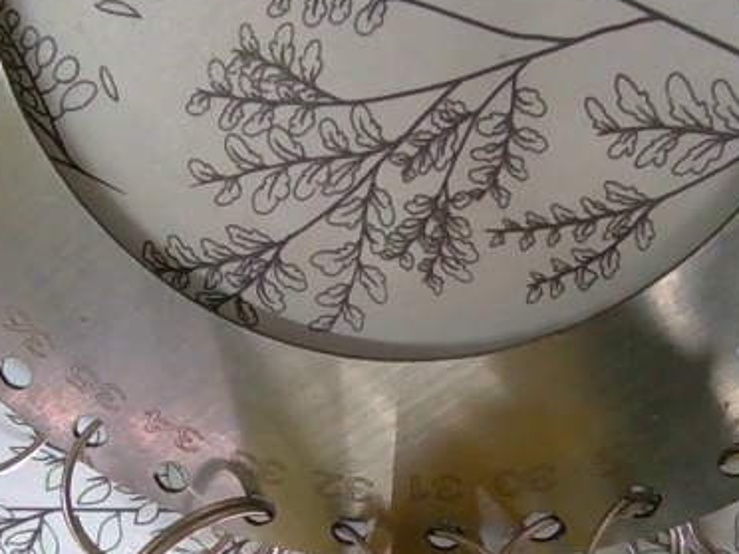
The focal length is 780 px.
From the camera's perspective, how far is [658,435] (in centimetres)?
8.8

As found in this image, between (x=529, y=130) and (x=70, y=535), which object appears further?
(x=70, y=535)

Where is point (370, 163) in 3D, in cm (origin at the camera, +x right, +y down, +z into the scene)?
(0.0, -1.2, 8.5)

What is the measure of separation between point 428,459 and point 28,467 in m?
0.055

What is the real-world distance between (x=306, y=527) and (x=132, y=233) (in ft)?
0.139

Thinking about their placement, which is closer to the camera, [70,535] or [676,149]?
[676,149]

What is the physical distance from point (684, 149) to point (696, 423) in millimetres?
31

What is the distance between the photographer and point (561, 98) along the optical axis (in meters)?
0.081

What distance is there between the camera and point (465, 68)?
0.266ft

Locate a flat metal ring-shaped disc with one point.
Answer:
(312,423)

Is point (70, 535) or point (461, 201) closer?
point (461, 201)

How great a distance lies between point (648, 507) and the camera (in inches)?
3.56

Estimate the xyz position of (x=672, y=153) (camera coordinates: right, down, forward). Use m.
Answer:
(0.031, -0.013, 0.081)

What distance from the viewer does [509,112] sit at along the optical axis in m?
0.082

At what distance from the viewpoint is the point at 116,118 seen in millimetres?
87

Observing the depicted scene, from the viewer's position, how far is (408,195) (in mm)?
86

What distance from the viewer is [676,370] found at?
0.086m
